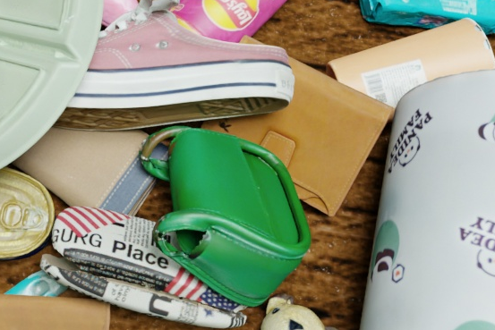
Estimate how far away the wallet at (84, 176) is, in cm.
68.1
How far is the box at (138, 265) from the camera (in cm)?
62.0
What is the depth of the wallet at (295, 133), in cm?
66.9
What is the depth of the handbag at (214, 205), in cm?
61.5
